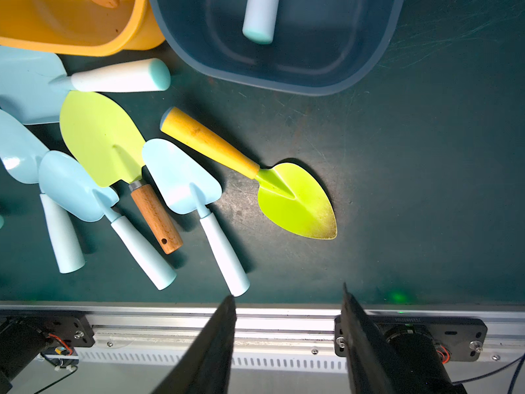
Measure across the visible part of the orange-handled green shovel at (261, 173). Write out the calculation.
Physical span ≈ 18.7 cm
Edges: (201, 124), (336, 234)
Span in the image = √((336 - 201)² + (234 - 124)²) = 174 px
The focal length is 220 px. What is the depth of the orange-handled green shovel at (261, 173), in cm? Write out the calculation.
Distance from the camera = focal length × physical span / span in the image = 220 × 18.7 / 174 = 23.6 cm
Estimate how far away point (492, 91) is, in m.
0.21
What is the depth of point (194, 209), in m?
0.27
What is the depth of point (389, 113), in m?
0.22
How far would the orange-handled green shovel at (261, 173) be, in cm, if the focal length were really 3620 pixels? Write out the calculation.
Distance from the camera = focal length × physical span / span in the image = 3620 × 18.7 / 174 = 389.0 cm
